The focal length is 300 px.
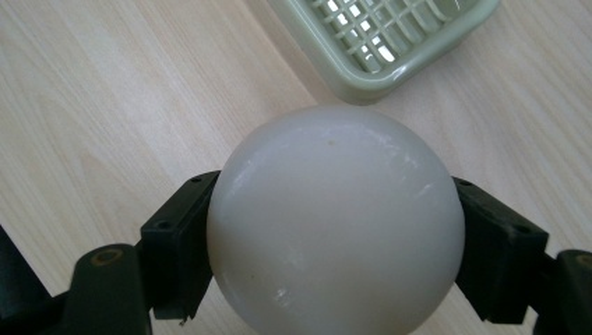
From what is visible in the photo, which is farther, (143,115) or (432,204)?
(143,115)

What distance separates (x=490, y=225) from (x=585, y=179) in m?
0.146

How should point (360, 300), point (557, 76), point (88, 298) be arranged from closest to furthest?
point (88, 298), point (360, 300), point (557, 76)

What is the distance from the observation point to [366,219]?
7.1cm

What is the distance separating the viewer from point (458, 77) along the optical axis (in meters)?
0.164

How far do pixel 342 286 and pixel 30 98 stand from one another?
21.2 cm

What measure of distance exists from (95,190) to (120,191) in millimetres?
16

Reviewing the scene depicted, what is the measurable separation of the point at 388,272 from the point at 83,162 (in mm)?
186

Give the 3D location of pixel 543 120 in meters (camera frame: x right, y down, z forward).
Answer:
(0.134, -0.025, 0.163)

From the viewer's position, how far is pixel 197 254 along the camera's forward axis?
0.249 feet

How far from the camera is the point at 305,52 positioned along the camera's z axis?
16.3 cm

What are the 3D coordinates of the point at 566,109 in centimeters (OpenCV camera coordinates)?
(14.5, -3.1, 16.2)

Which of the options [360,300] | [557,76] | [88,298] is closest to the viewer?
[88,298]

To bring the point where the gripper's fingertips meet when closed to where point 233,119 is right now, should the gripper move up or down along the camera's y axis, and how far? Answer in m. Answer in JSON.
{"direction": "up", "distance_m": 0.034}

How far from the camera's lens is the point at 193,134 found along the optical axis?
0.573ft

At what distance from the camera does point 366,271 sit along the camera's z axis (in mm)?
72

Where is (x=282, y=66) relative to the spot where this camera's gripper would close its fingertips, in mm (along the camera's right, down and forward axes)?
(-16, -63, 57)

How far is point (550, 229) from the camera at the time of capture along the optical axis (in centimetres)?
16.6

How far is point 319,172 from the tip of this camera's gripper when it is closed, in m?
0.042

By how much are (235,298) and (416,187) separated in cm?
5.3

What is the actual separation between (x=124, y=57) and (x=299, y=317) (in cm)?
17.3

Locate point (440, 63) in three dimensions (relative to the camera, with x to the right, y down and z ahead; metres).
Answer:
(0.079, -0.056, 0.164)

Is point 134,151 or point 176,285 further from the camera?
point 134,151

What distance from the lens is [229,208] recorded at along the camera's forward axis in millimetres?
74

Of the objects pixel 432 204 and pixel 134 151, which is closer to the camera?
pixel 432 204

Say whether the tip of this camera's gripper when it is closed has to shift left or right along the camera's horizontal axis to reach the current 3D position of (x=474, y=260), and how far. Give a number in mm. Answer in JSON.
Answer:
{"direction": "right", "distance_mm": 36}

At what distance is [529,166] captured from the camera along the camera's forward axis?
6.49 inches
